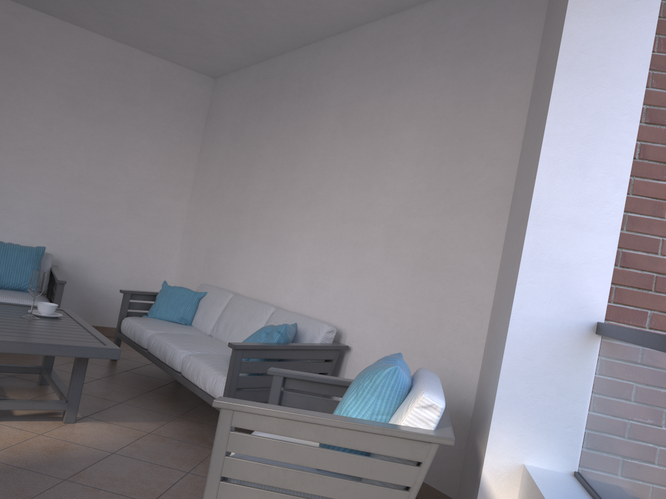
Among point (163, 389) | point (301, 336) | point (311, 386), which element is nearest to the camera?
point (311, 386)

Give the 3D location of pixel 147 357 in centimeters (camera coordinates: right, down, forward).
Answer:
(-135, 79, 422)

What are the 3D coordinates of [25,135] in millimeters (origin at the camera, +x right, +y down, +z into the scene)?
(-2805, -1042, 5264)

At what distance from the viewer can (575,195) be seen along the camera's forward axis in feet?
7.53

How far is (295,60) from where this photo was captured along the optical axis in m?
4.92

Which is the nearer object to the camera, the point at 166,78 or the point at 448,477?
the point at 448,477

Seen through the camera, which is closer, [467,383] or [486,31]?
[467,383]

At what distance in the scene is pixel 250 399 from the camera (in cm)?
328

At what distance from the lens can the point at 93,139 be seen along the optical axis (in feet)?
18.4

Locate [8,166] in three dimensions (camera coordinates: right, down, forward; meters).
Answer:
(-2.93, -0.75, 5.21)

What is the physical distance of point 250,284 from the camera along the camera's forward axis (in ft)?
16.0

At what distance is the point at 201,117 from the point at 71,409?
3.84 metres

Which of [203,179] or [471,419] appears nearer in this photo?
[471,419]

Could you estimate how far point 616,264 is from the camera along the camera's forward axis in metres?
2.26

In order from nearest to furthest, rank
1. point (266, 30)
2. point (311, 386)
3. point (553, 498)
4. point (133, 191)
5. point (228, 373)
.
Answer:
point (553, 498)
point (311, 386)
point (228, 373)
point (266, 30)
point (133, 191)

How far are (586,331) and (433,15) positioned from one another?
2280 mm

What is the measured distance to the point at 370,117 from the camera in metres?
3.95

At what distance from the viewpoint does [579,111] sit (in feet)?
7.59

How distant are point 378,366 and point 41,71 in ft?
15.5

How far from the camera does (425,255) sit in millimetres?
3312

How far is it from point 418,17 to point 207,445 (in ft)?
9.62

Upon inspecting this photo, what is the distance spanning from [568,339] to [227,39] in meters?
3.97

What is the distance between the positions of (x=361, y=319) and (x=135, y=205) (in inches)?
128
